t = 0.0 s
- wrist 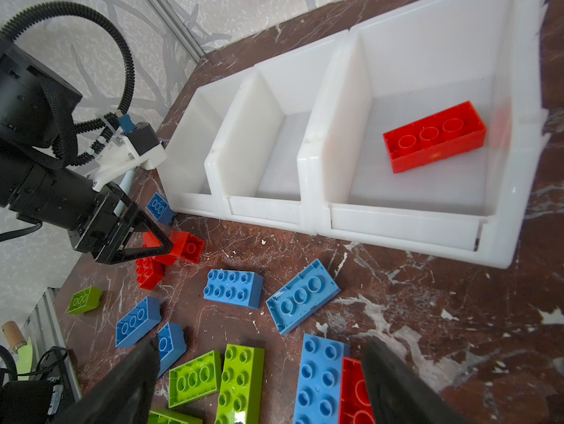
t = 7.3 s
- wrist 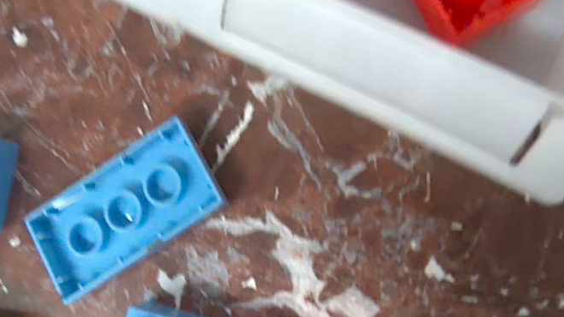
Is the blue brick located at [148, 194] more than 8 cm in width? no
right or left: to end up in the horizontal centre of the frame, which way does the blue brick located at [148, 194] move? right
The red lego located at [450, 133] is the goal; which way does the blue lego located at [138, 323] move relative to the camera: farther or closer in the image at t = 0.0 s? closer
